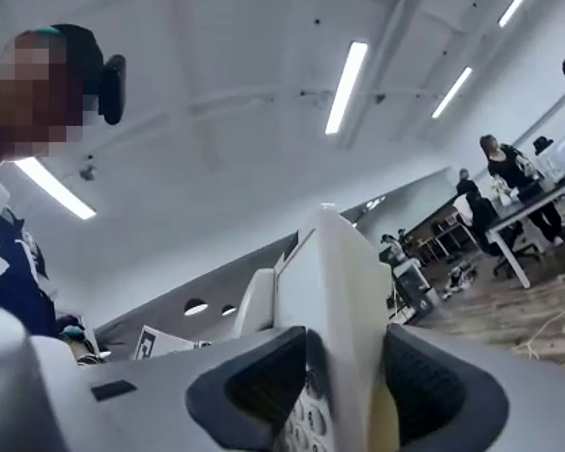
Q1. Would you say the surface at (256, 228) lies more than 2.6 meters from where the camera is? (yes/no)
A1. yes

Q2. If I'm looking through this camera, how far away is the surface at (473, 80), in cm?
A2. 288.5 centimeters

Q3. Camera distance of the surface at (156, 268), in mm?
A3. 3322 millimeters

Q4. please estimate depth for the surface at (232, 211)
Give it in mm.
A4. 3711 millimeters

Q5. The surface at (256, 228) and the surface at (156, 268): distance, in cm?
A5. 180.7 centimeters

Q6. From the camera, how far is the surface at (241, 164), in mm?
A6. 3986 millimeters

